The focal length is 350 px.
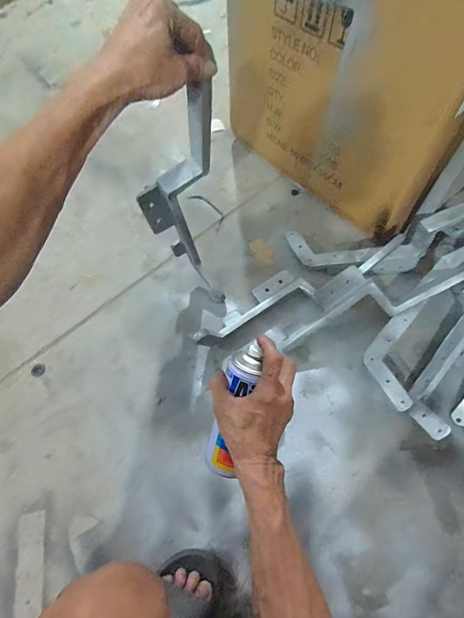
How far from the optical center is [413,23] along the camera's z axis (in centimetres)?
54.6

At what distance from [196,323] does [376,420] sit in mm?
415

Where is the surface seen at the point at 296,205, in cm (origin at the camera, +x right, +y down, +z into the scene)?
(17.4, -27.7, 95.0)

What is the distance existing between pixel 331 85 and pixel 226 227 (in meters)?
0.382

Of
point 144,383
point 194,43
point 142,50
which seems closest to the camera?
point 142,50

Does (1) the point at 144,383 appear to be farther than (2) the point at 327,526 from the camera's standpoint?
Yes

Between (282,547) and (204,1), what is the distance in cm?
192.8

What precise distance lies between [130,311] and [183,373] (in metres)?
0.207

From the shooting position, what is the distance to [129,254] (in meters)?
0.918

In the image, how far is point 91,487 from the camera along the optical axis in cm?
65.1

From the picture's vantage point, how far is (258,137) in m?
0.990

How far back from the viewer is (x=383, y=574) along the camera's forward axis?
1.884 ft

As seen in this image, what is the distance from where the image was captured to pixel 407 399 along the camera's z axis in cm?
65.1

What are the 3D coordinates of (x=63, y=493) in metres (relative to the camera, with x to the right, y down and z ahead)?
(-0.307, 0.336, 0.646)

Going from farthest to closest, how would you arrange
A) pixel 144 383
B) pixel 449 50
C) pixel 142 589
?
pixel 144 383 → pixel 449 50 → pixel 142 589

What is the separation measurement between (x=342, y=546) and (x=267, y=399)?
1.255 ft

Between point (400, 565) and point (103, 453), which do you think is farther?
point (103, 453)

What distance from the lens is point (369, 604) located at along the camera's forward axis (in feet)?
1.831

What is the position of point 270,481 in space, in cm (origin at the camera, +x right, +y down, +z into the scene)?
(4.1, 18.7, 38.3)

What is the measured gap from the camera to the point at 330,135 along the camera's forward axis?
0.792 metres

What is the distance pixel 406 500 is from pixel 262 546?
15.13 inches

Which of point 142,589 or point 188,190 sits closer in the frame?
point 142,589

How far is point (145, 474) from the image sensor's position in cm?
65.5
